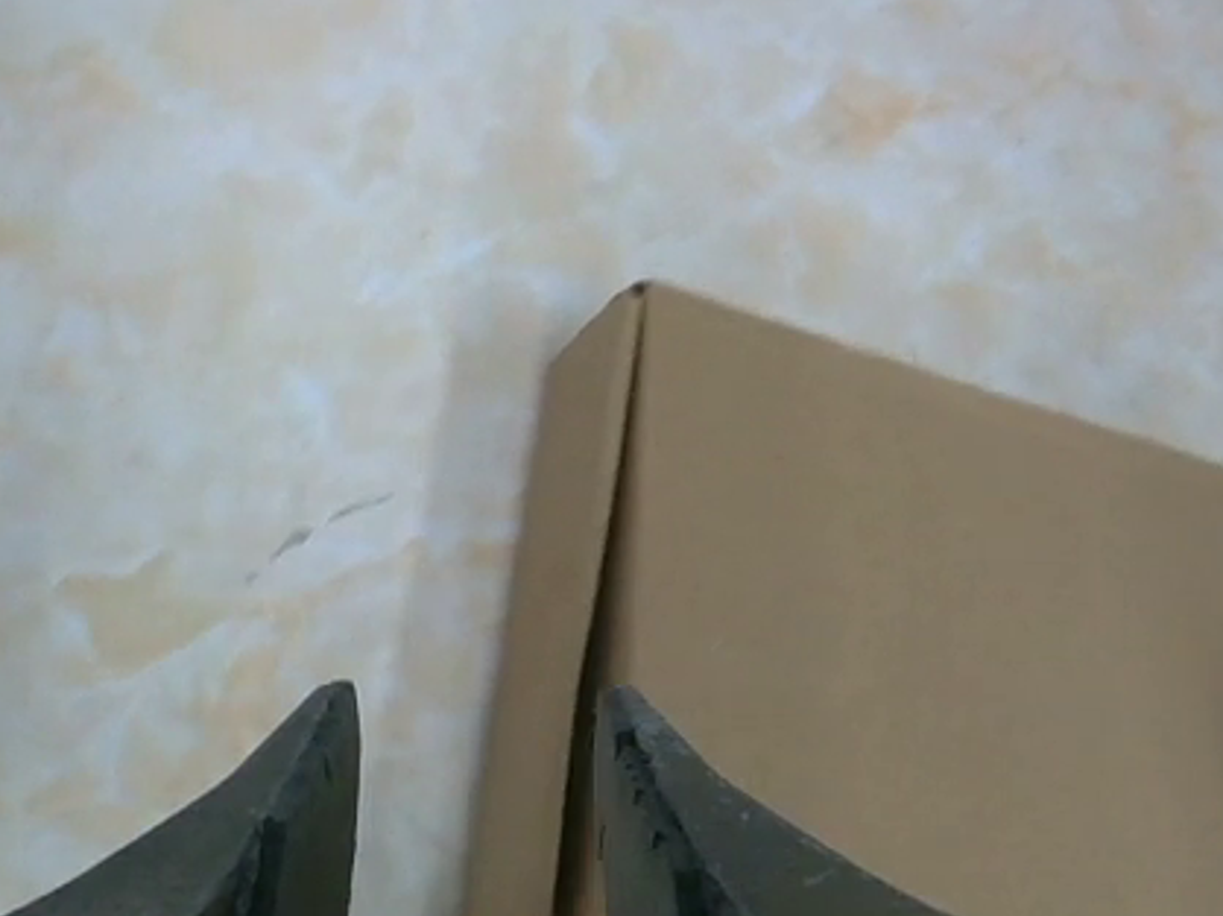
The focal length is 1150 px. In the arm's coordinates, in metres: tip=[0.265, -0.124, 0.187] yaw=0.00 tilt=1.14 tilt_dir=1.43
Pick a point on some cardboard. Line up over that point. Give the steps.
Cardboard: at (1031, 657)
Spot straight below the gripper: (307, 791)
Error right in the image ≈ 0.189 m
Error up in the image ≈ 0.036 m
Image right, in the arm's axes = (cos(yaw), sin(yaw)) = (cos(0.00), sin(0.00)) = (1.000, 0.000)
Image up, in the arm's axes = (-sin(yaw), cos(yaw)) = (0.000, 1.000)
Move = error right × image right + error up × image up = 0.189 × (1.000, 0.000) + 0.036 × (0.000, 1.000) = (0.189, 0.036) m
New position = tip + move = (0.265, -0.124) + (0.189, 0.036) = (0.454, -0.088) m
Length of the move = √(0.189² + 0.036²) = 0.192 m
Already lined up (within 0.02 m)? 0.192 ≥ 0.02, so no
